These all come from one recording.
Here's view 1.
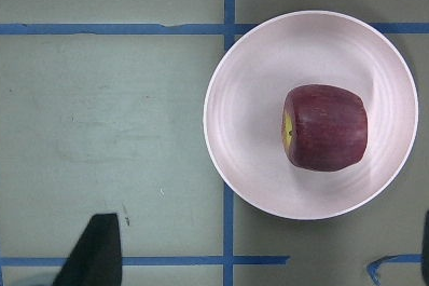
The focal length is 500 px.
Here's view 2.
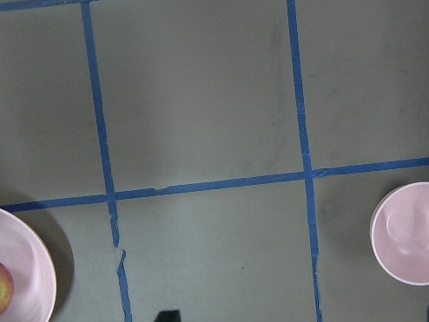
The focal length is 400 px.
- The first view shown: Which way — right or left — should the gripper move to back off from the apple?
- left
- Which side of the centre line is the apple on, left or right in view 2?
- left
